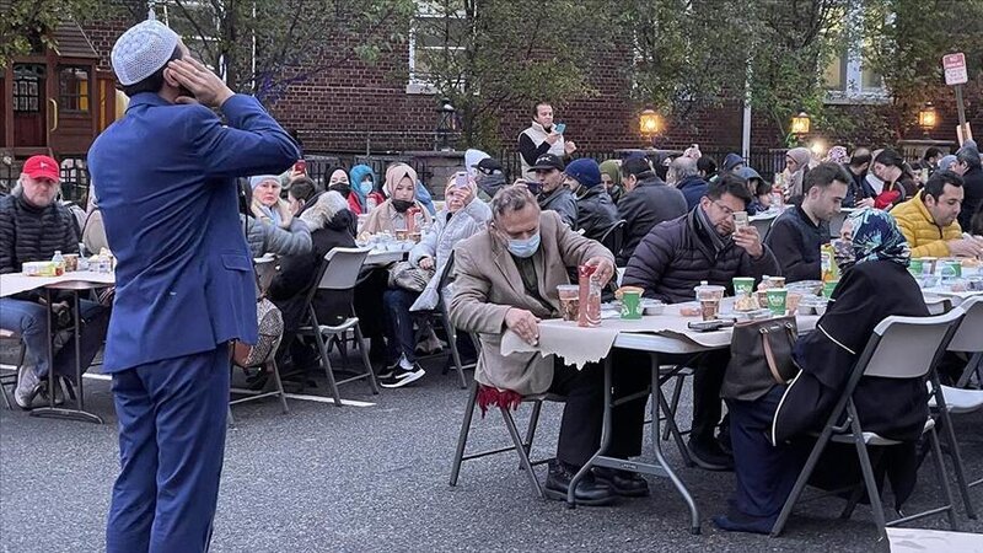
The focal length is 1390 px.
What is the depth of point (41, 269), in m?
8.797
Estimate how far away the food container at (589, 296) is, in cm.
614.8
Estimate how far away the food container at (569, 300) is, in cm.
623.4
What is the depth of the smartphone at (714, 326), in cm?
605.5
